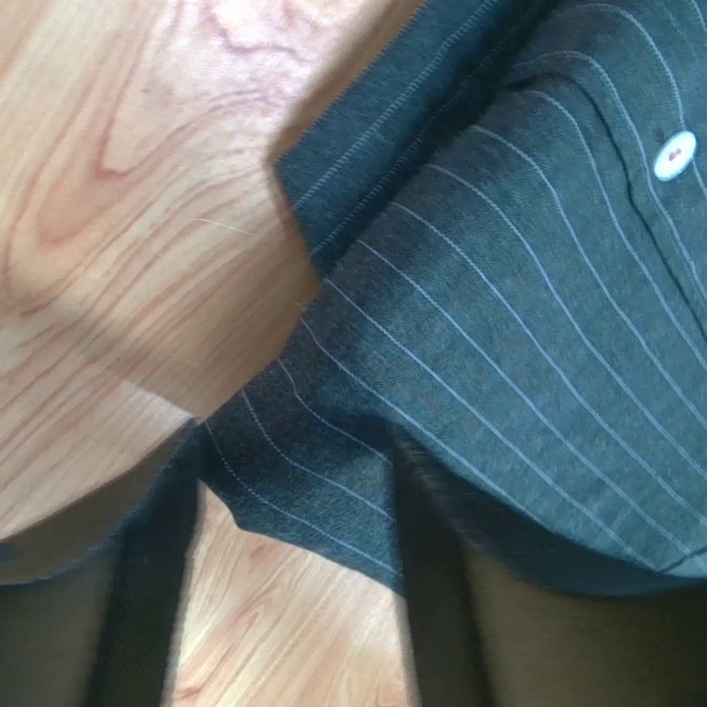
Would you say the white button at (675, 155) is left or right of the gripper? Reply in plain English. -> The white button at (675, 155)? right.
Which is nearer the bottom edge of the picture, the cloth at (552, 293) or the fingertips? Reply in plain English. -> The fingertips are closer to the bottom edge than the cloth at (552, 293).
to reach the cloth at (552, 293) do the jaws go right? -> Yes
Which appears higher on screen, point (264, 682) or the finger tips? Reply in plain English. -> In the image, the finger tips appear higher than point (264, 682).
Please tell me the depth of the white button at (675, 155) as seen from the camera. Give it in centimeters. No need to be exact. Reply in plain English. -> Estimated at 16 cm.
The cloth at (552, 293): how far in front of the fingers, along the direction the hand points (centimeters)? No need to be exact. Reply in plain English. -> Approx. 4 cm.
